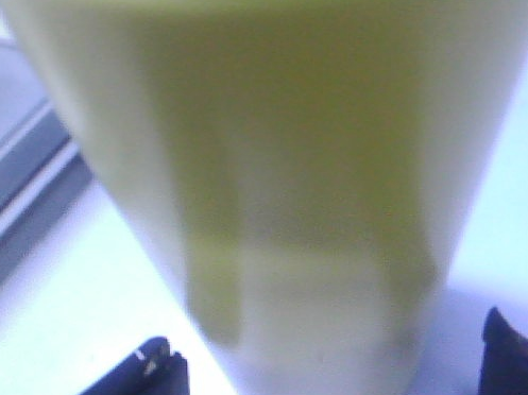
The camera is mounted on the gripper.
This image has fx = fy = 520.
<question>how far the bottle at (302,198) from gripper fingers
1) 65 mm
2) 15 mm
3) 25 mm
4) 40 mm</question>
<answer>1) 65 mm</answer>
